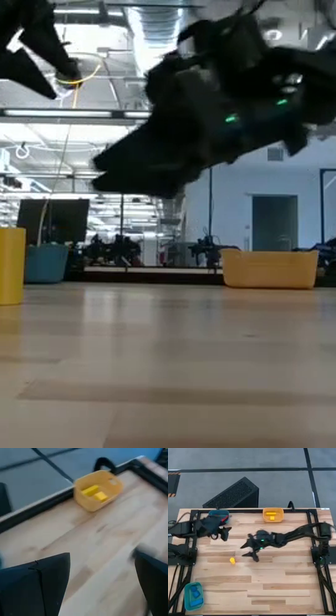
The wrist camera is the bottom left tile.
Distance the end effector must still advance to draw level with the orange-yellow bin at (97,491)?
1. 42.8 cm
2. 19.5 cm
1

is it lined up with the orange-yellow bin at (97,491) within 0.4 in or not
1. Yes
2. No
2

